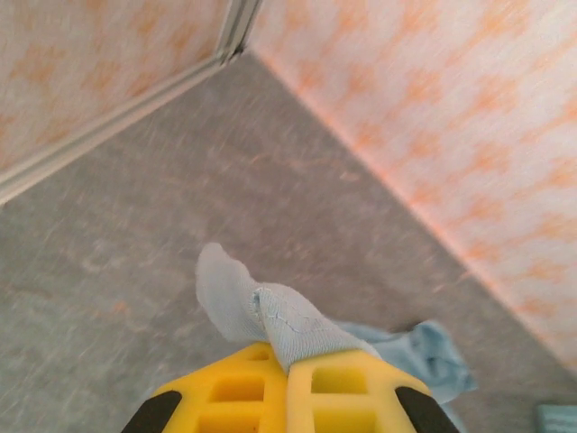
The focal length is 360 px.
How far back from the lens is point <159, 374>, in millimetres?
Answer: Approximately 388 millimetres.
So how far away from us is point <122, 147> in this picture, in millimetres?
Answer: Looks like 460 millimetres.
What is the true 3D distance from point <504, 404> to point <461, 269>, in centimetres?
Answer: Roughly 22 centimetres.
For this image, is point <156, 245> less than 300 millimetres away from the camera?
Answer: No
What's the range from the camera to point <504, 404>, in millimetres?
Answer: About 562 millimetres.
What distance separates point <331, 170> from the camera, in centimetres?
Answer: Roughly 59 centimetres.
